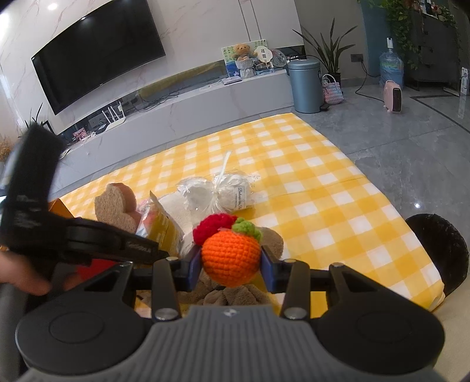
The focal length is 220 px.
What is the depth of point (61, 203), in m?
0.33
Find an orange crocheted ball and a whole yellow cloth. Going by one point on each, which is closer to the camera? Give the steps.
Orange crocheted ball: at (231, 256), depth ≈ 11.2 cm
Whole yellow cloth: at (310, 194), depth ≈ 33.1 cm
Comparison: 11.2 < 33.1
Answer: orange crocheted ball
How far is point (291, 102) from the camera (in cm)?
166.3
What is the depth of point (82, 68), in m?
1.30
